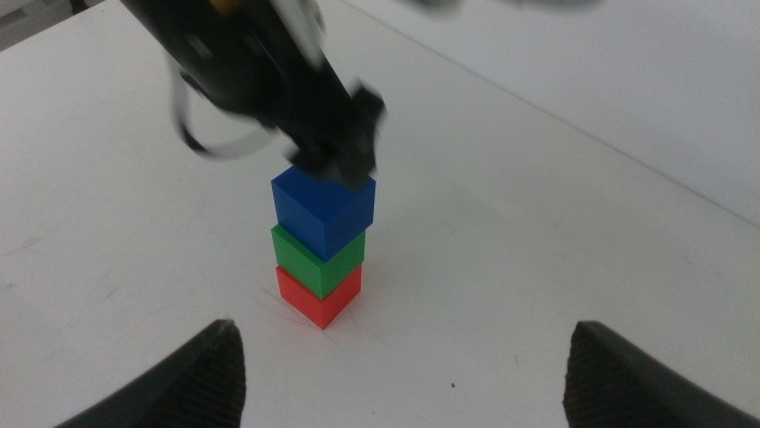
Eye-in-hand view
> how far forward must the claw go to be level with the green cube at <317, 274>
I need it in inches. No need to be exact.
10 inches
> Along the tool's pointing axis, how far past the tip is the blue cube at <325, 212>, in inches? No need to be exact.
9 inches
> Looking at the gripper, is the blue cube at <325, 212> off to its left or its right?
Left
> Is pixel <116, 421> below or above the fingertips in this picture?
Below
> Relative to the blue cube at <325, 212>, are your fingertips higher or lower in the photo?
Lower
